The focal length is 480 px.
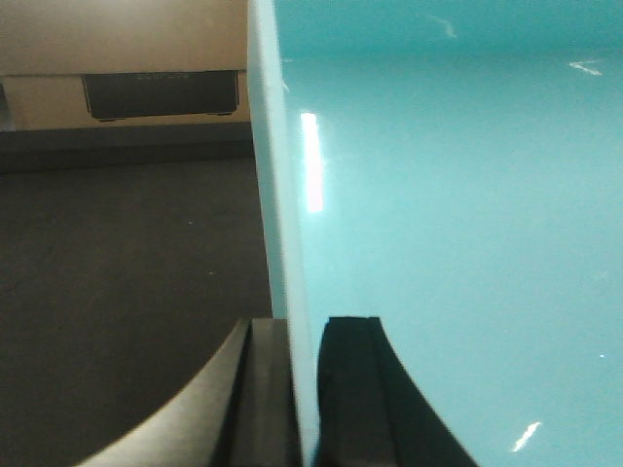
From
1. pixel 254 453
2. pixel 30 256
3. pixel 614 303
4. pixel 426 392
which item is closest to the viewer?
pixel 254 453

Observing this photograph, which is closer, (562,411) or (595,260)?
(562,411)

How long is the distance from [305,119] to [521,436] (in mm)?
160

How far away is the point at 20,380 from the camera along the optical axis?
0.526 metres

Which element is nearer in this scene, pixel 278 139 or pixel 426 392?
pixel 278 139

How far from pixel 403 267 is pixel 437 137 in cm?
6.4

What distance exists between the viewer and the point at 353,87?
232 mm

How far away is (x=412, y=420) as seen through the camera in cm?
7.6

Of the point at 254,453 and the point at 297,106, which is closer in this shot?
the point at 254,453

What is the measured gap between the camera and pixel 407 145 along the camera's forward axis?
220 mm

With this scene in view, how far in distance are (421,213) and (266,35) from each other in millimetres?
116

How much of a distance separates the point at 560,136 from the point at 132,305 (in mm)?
543

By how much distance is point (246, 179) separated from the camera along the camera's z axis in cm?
86.9

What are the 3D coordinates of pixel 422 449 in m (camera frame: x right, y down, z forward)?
(0.018, 0.034, 0.069)

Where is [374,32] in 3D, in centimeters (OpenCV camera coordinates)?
(3.6, -8.6, 23.1)

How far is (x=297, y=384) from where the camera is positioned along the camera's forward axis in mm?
87

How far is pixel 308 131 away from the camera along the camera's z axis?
0.742 feet

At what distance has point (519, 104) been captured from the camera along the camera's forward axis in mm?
237

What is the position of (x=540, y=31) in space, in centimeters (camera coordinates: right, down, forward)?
(12.5, -9.4, 25.1)

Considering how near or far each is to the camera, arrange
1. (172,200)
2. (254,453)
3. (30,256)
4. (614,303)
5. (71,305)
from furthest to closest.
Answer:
(172,200), (30,256), (71,305), (614,303), (254,453)

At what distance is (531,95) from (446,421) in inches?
6.37

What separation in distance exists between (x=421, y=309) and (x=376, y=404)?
0.126 metres

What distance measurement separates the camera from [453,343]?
19.4cm
